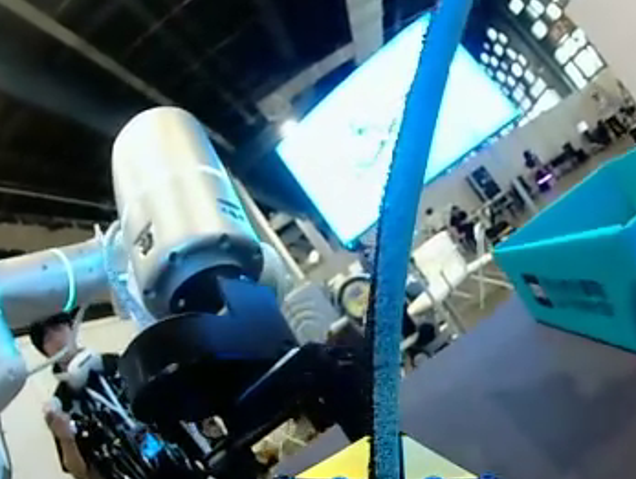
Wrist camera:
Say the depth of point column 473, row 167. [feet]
19.9
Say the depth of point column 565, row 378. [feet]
1.1
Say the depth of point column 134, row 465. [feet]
3.8
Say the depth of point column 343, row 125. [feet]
5.8
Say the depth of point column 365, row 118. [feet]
5.7
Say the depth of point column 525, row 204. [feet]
18.2
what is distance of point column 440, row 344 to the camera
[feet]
11.5
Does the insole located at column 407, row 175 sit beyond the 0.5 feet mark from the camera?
No.
